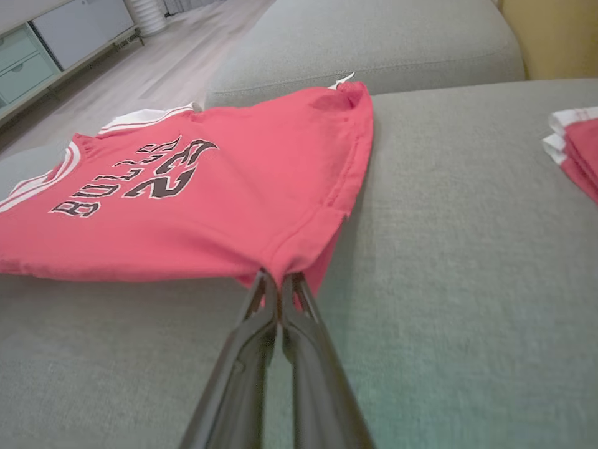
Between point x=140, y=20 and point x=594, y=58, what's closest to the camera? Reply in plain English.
It looks like point x=594, y=58 is nearer.

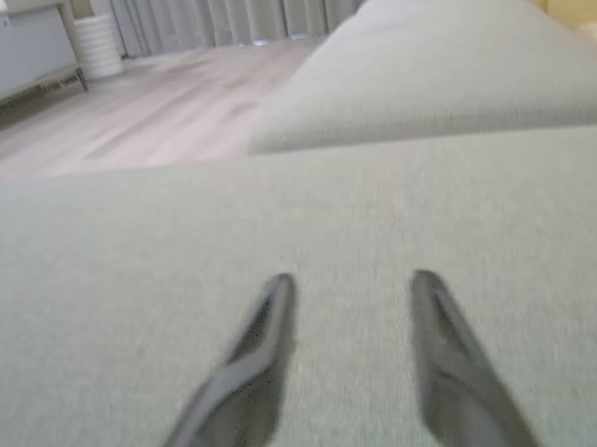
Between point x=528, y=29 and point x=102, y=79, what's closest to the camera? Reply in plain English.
It looks like point x=528, y=29 is nearer.

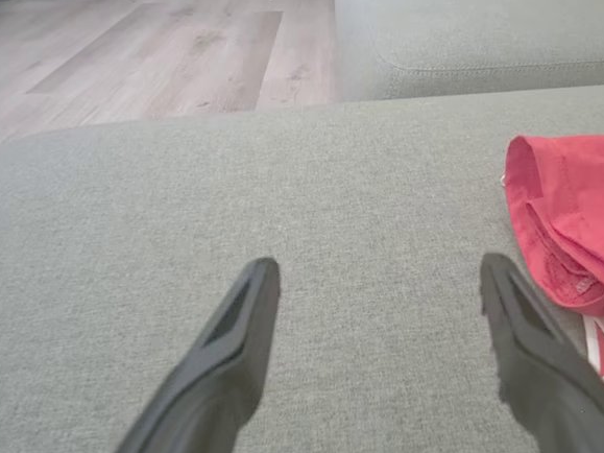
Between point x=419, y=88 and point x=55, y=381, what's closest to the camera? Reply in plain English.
It looks like point x=55, y=381 is nearer.

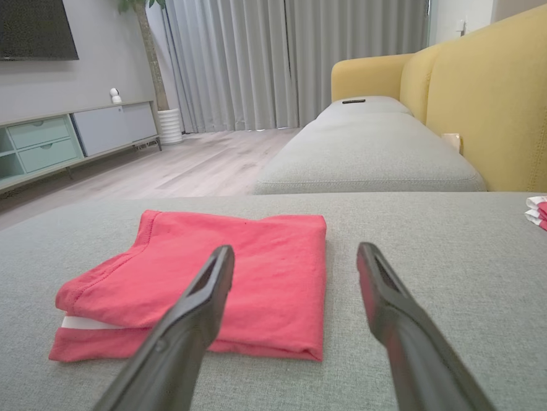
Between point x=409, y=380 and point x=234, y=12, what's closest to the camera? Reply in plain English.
It looks like point x=409, y=380 is nearer.

